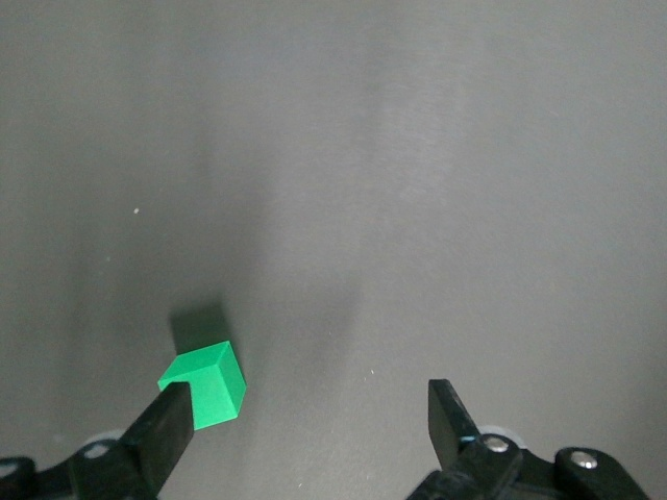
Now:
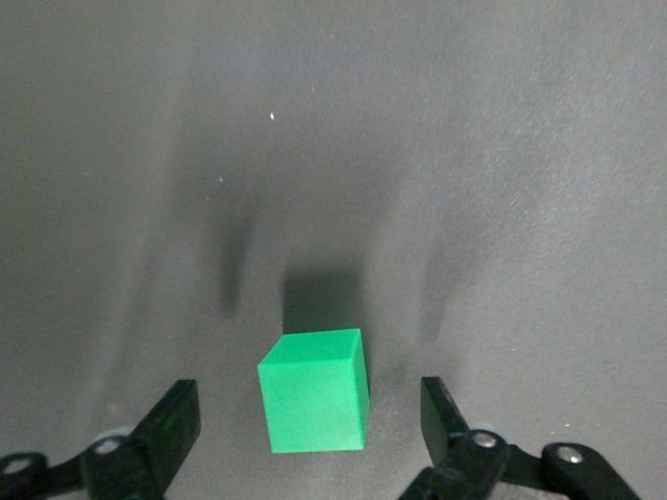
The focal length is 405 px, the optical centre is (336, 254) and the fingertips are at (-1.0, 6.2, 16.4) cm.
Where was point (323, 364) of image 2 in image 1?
[206, 369]
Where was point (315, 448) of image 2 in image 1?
[206, 425]
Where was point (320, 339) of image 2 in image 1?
[203, 352]
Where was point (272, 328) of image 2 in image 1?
[168, 353]
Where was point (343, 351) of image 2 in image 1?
[217, 357]
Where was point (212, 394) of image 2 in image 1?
[134, 408]
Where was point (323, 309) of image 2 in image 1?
[201, 333]
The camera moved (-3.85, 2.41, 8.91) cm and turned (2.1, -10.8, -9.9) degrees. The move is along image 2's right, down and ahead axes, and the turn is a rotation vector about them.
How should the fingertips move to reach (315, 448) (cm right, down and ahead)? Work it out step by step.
In image 1: (206, 425)
Lens distortion: small
Corrected for the turn = (206, 425) rotated by (-2.1, 10.8, 9.9) degrees = (257, 416)
Shift in x = 257 - 315 = -58 px
Pixels from centre = 257 - 336 = -79 px
Depth = (focal length * move right - pixels from centre * move ahead) / shift = (405 * (-3.85) - (-79) * 8.91) / (-58) = (-1559.25 - (-703.89)) / (-58) = -855.36 / (-58) = 14.7 cm
Right of the camera = (x - centre x) * depth / focal length = (315 - 336) * 14.7 / 405 = -0.8 cm
Down from the camera = (y - centre y) * depth / focal length = (448 - 254) * 14.7 / 405 = 7.0 cm
From the fingertips = (right, down, depth) - fingertips = (-0.8, 7.0, 14.7) - (-1.0, 6.2, 16.4) = (0.2, 0.8, -1.7) cm
Would the fingertips close on that exact spot? yes
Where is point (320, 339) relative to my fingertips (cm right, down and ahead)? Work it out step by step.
In image 1: (203, 352)
Lens distortion: small
Corrected for the turn = (203, 352) rotated by (-2.1, 10.8, 9.9) degrees = (267, 346)
Shift in x = 267 - 320 = -53 px
Pixels from centre = 267 - 336 = -69 px
Depth = (focal length * move right - pixels from centre * move ahead) / shift = (405 * (-3.85) - (-69) * 8.91) / (-53) = (-1559.25 - (-614.79)) / (-53) = -944.46 / (-53) = 17.8 cm
Right of the camera = (x - centre x) * depth / focal length = (320 - 336) * 17.8 / 405 = -0.7 cm
Down from the camera = (y - centre y) * depth / focal length = (339 - 254) * 17.8 / 405 = 3.7 cm
From the fingertips = (right, down, depth) - fingertips = (-0.7, 3.7, 17.8) - (-1.0, 6.2, 16.4) = (0.3, -2.5, 1.4) cm
Would the fingertips close on that exact spot? no
